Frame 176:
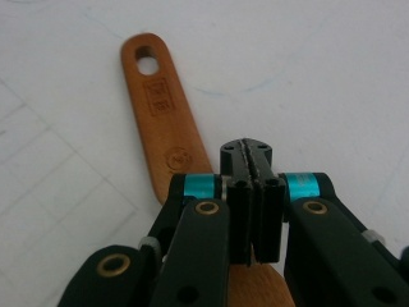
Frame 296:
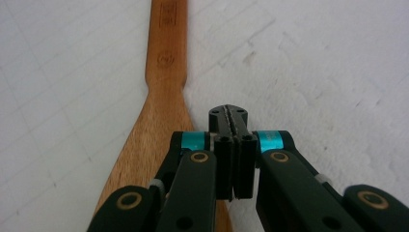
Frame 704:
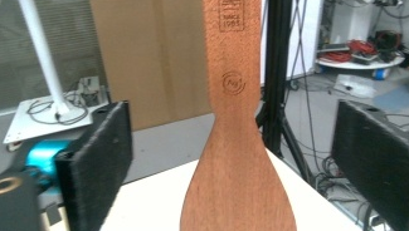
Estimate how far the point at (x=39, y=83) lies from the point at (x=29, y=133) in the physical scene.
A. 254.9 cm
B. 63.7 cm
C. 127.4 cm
B.
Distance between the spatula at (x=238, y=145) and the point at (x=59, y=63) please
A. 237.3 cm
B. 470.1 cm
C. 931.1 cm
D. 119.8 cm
A.
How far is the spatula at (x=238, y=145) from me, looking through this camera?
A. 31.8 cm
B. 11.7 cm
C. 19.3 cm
B.
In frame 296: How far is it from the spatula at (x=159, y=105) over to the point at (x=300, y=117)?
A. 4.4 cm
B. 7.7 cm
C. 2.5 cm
B.
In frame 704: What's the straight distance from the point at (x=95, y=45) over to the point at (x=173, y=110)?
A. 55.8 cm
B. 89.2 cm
B.
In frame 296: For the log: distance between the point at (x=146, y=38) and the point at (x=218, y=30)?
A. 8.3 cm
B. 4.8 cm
B.
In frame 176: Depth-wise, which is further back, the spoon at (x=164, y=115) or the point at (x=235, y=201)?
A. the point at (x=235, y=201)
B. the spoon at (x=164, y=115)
B.
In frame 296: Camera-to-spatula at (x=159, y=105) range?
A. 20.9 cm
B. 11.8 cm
B.
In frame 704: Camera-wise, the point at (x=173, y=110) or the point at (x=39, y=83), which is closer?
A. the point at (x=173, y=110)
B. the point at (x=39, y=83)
A.
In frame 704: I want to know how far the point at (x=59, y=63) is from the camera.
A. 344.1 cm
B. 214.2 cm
B.
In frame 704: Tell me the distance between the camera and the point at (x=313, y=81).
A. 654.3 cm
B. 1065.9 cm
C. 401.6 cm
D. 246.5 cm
D.
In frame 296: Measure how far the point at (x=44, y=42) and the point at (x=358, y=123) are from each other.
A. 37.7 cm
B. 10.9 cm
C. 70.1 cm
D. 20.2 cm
D.
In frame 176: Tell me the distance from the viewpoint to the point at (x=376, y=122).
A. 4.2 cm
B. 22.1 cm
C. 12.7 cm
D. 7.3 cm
C.
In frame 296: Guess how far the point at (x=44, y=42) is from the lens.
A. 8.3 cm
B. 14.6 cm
B.
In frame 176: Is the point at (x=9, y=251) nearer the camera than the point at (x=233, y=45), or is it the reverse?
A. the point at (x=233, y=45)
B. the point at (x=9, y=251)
B.
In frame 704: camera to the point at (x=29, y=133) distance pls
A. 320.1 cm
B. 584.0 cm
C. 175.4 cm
C.
